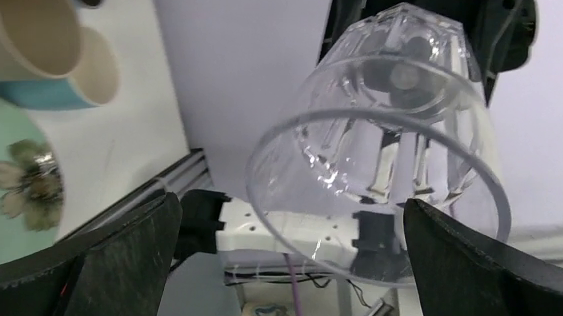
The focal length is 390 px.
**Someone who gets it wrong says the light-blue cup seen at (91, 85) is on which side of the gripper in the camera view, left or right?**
right

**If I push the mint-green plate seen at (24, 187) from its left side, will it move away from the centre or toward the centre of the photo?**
toward the centre

